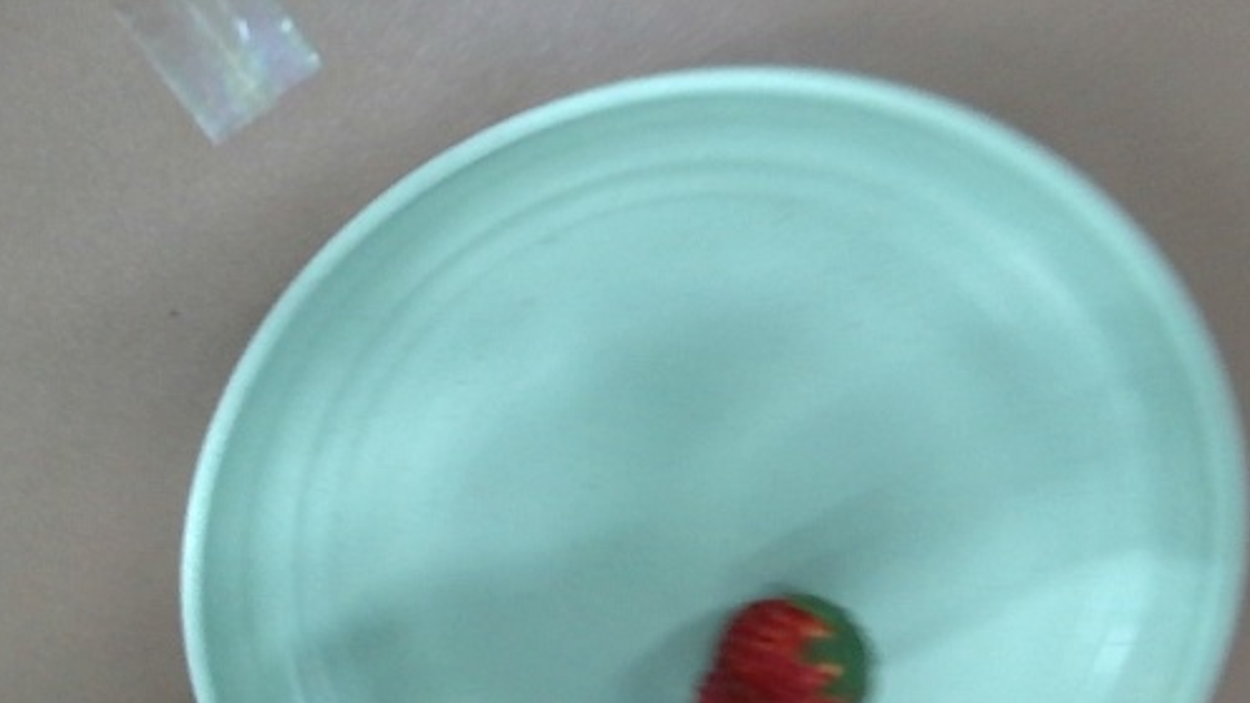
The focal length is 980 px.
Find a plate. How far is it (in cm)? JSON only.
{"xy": [601, 371], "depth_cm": 18.7}
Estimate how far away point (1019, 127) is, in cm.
18.4
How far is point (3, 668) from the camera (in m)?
0.198
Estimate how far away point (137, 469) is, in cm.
18.8
